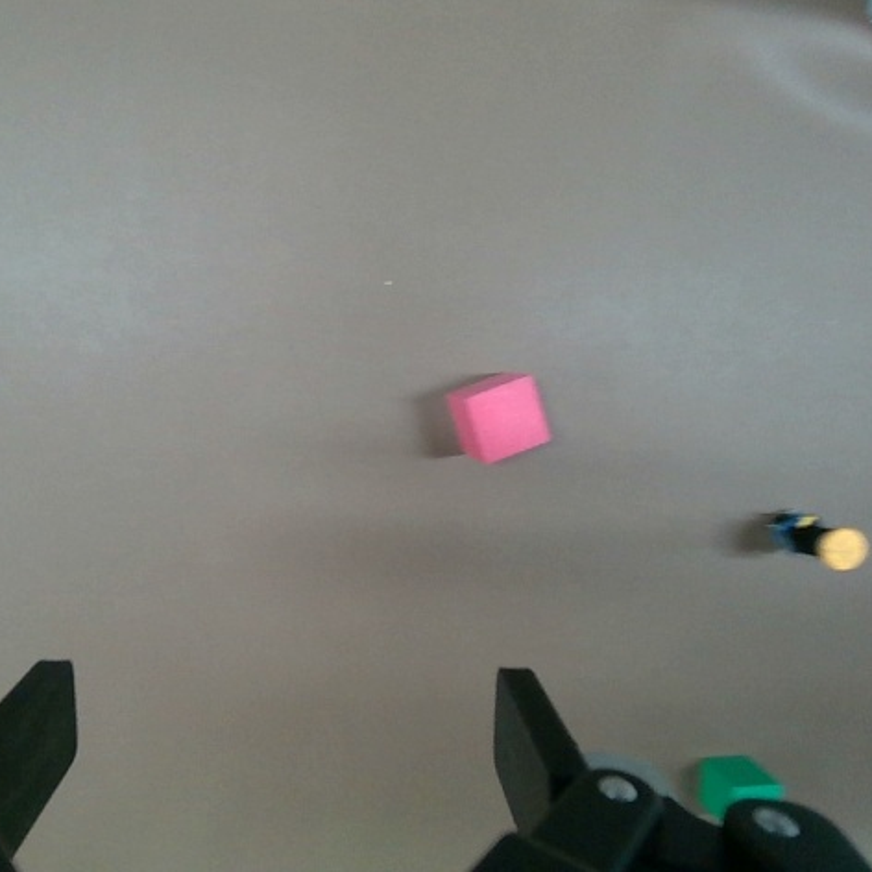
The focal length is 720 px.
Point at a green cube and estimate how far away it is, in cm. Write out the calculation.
Pixel: (728, 778)
Edge pixels: (699, 793), (765, 770)
Span in the image = sqrt((765 - 699)^2 + (793 - 770)^2) = 70 px
Physical span: about 6.7 cm
Depth = focal length * physical span / span in the image = 720 * 6.7 / 70 = 68.9 cm
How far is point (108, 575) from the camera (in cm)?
64.0
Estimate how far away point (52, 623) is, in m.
0.640
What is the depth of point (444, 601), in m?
0.675
